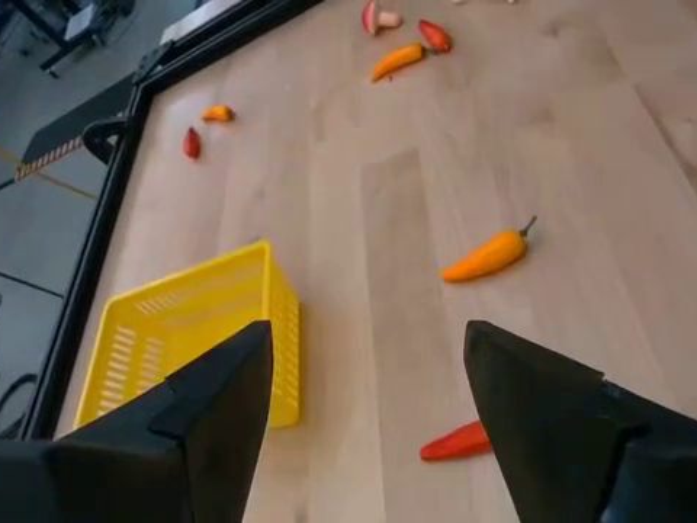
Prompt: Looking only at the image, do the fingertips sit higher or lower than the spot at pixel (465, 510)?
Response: In the image, the fingertips appear higher than the spot at pixel (465, 510).

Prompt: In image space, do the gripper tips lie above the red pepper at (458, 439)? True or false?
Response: True.

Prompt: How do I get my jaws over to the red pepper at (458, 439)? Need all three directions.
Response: Shift 5.2 cm to the right, 10.5 cm down and 9.4 cm forward.

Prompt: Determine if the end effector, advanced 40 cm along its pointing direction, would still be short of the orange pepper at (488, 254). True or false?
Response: false

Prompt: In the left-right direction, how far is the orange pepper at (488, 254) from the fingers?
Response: Looks like 7.9 cm to the right.

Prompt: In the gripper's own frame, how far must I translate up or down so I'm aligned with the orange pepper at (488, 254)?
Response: The TCP, moving up or down in the gripper's frame to center on the orange pepper at (488, 254), needs to go 3.1 cm down.

